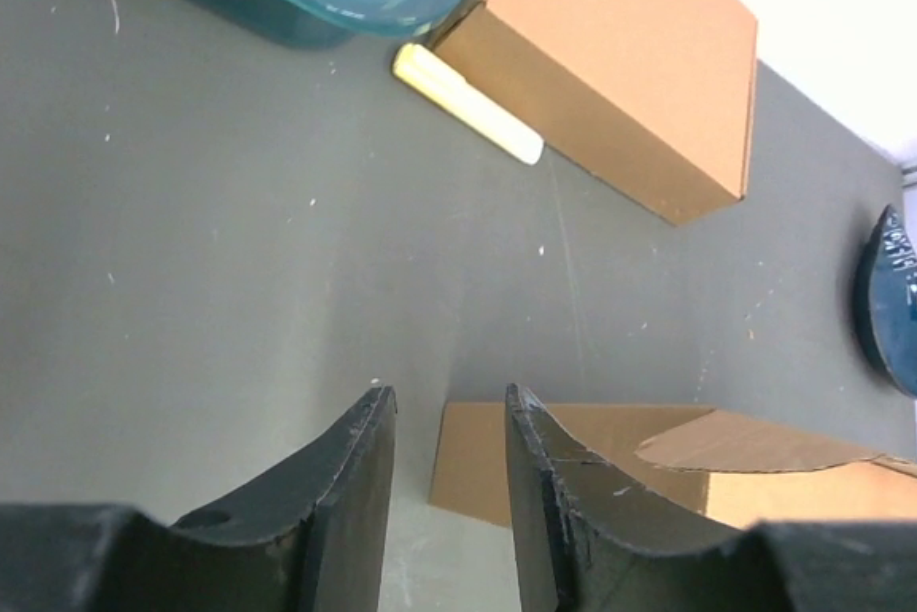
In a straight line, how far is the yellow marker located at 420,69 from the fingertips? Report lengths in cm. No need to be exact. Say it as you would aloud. twenty-nine centimetres
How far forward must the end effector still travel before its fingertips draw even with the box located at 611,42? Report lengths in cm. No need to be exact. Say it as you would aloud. thirty-three centimetres
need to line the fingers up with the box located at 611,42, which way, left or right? right
